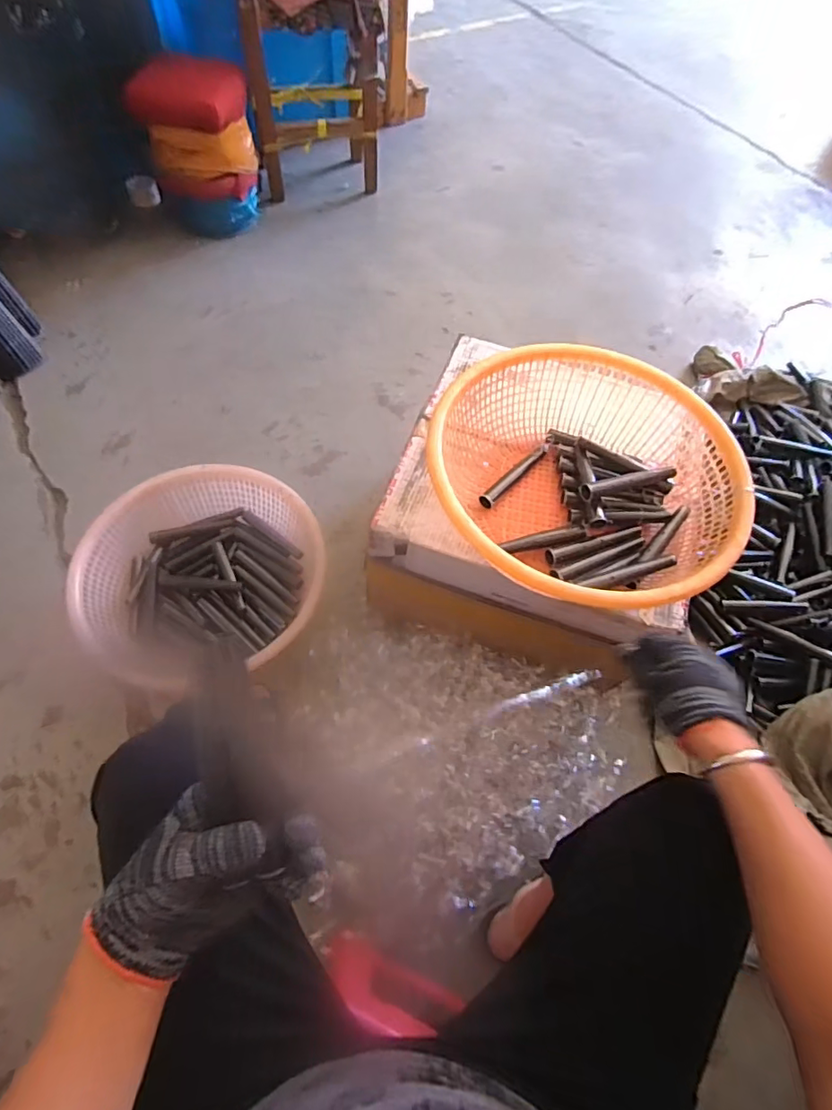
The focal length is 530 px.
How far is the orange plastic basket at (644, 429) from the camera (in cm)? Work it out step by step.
Endpoints: (429, 474), (752, 476)
True size ≈ 44.6 cm
Apparent size = √((752 − 429)² + (476 − 474)²) = 323 px
Depth = focal length × true size ÷ apparent size = 530 × 44.6 ÷ 323 = 73.2 cm
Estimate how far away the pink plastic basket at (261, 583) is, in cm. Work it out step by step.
Endpoints: (66, 580), (325, 580)
True size ≈ 46.0 cm
Apparent size = 325 − 66 = 259 px
Depth = focal length × true size ÷ apparent size = 530 × 46.0 ÷ 259 = 94.1 cm
